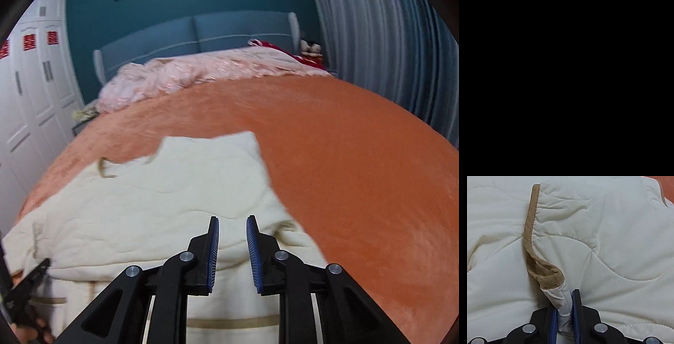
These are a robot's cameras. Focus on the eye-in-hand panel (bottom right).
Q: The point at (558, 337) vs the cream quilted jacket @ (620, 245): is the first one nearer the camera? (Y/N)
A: Y
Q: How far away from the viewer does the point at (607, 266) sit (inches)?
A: around 4.6 inches
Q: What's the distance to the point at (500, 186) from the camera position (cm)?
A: around 16.7 centimetres
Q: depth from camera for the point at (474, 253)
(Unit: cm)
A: around 11.1 centimetres
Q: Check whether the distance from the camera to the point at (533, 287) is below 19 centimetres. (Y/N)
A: Y
